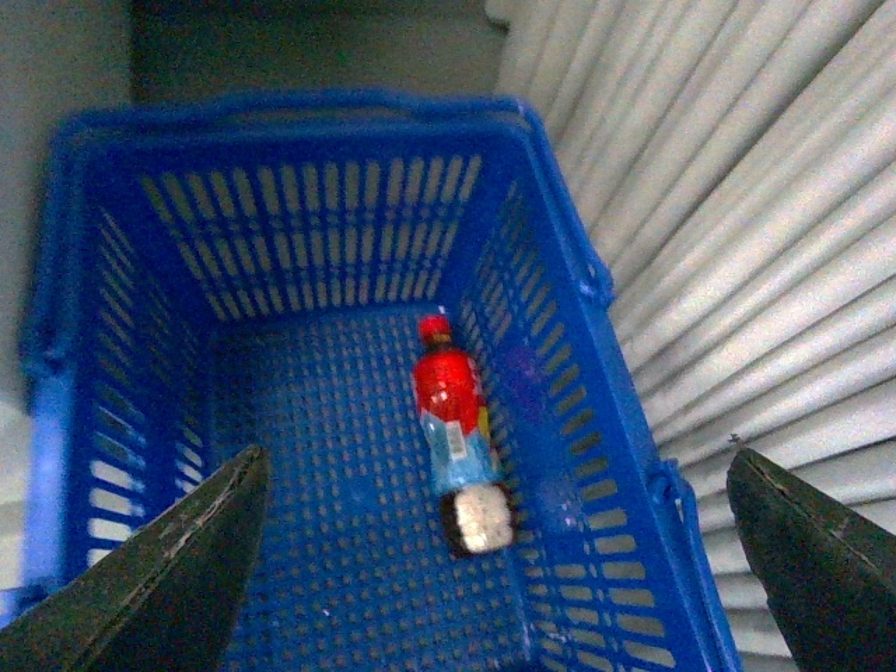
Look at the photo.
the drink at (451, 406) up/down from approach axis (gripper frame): Down by 25 cm.
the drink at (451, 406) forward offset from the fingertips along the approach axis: 35 cm.
